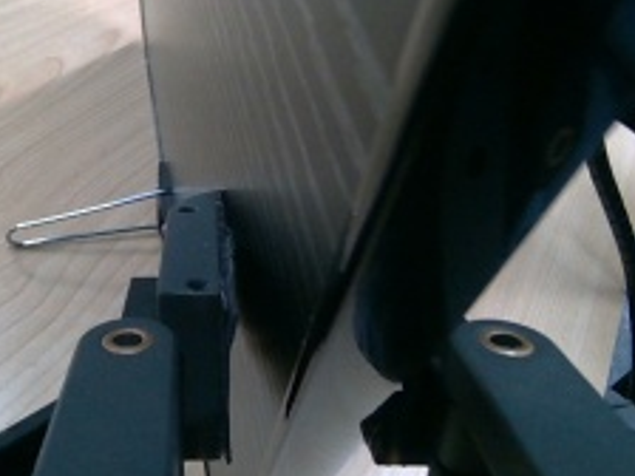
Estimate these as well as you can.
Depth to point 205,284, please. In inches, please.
Approx. 3.5 in.
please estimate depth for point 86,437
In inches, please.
Approx. 2.3 in.
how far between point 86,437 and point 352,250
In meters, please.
Approx. 0.032 m.
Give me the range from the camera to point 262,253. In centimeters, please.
Approx. 9.5 cm.
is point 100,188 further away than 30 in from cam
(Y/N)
N.
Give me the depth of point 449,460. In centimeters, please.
Approx. 8.3 cm.
